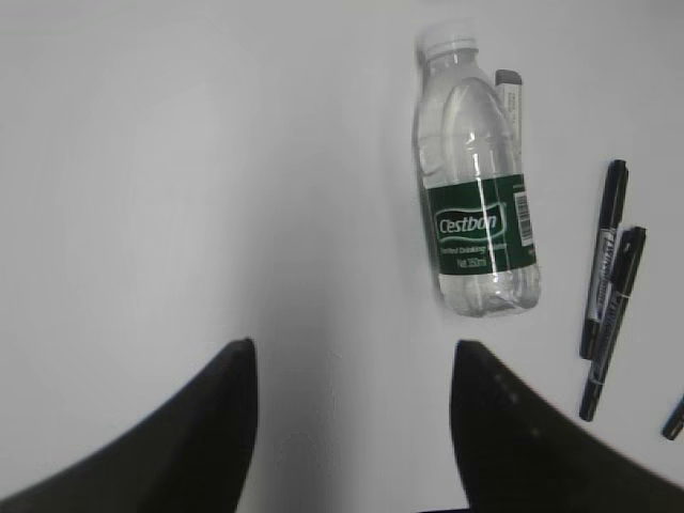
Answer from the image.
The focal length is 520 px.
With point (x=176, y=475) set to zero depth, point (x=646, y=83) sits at 12.0 inches.
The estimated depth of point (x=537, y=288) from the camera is 12.3 inches.
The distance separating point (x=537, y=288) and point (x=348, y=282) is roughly 4.5 inches.
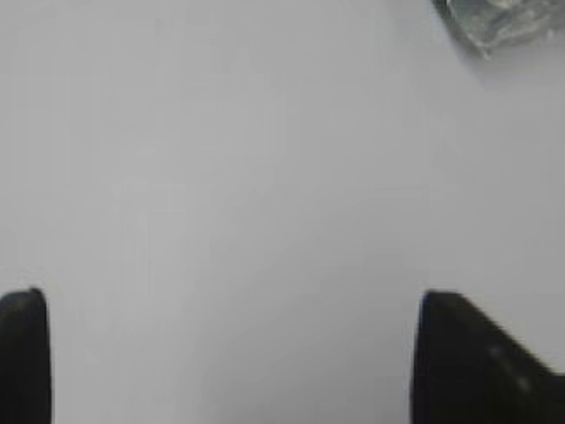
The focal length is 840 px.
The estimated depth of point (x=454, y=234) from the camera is 14.5 inches.
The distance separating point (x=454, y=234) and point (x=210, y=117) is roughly 4.6 inches.
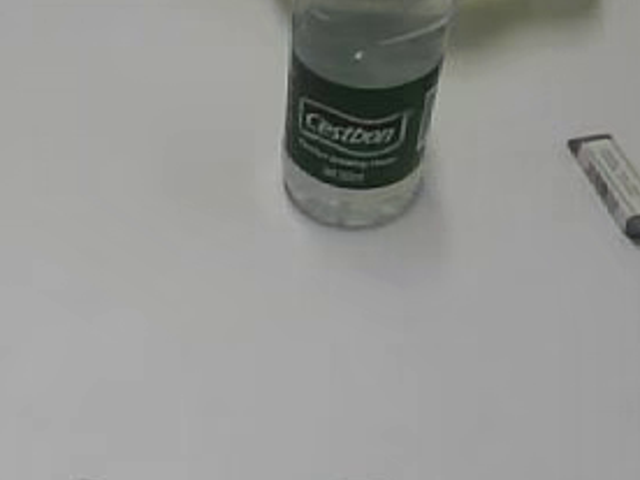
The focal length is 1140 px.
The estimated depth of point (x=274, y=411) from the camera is 16.3 inches.
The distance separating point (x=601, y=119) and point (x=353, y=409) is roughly 8.0 inches.
